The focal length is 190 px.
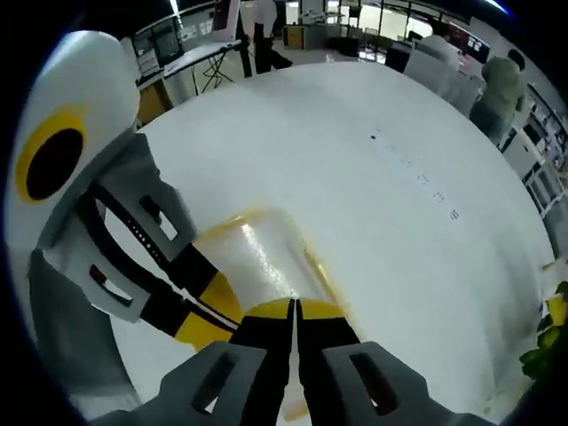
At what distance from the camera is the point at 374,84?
47.0 centimetres

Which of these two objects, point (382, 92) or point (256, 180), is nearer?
point (256, 180)

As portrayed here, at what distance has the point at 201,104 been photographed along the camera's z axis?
1.443 ft

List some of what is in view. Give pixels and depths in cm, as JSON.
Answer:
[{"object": "container lid", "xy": [262, 253], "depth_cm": 22.1}]

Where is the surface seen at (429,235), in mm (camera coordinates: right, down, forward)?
(199, 28, 217)

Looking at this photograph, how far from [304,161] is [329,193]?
73 millimetres

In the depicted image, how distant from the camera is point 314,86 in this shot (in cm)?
44.3

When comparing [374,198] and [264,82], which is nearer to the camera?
[374,198]

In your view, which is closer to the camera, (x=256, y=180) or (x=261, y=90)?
(x=256, y=180)

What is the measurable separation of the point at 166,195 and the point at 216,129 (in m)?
0.349

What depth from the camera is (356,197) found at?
252mm

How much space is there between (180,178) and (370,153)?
339mm

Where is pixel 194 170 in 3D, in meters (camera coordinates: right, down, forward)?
(-0.172, -0.081, 0.297)

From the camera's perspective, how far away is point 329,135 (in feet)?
1.051

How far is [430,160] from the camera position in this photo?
289mm

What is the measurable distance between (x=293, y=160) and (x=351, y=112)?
210mm

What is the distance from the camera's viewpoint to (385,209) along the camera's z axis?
0.240m

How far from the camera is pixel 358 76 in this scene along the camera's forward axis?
50.4 centimetres
